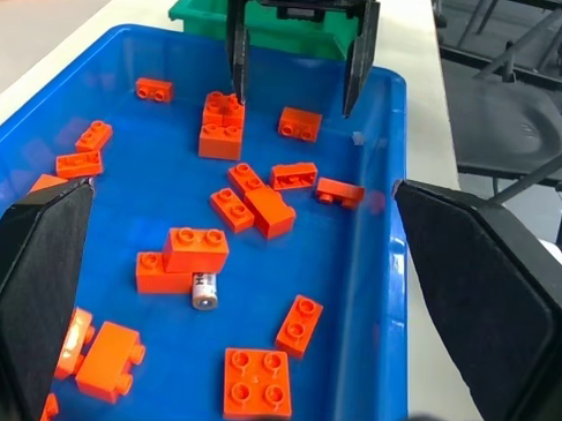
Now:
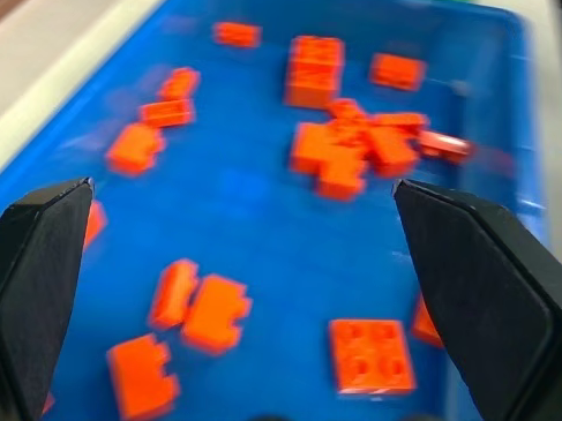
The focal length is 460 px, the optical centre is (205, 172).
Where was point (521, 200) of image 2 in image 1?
[394, 238]
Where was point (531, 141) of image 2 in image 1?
hidden
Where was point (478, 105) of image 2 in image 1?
[367, 154]
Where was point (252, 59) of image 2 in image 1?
[167, 113]
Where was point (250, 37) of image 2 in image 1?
[167, 92]
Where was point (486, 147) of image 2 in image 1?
[371, 191]
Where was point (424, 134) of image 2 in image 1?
[322, 181]
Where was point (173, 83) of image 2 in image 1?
[89, 135]
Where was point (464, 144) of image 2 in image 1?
[354, 190]
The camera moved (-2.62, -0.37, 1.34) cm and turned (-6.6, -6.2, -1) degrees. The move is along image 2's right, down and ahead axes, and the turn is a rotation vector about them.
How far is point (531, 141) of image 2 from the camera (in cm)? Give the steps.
In image 1: hidden, so can't triangulate
Estimated depth ≈ 22.1 cm
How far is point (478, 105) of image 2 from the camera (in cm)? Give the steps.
In image 1: (367, 154)
Lens distortion: small
Corrected for the turn = (367, 154) rotated by (6.6, 6.2, 1) degrees = (428, 102)
Disparity in x = 428 − 478 = -50 px
Pixels from centre = 428 − 205 = 223 px
Depth = (focal length × move right − pixels from centre × move ahead) / disparity = (460 × (-2.62) − 223 × 1.34) / (-50) = (-1205.2 − 298.82) / (-50) = -1504.02 / (-50) = 30.1 cm
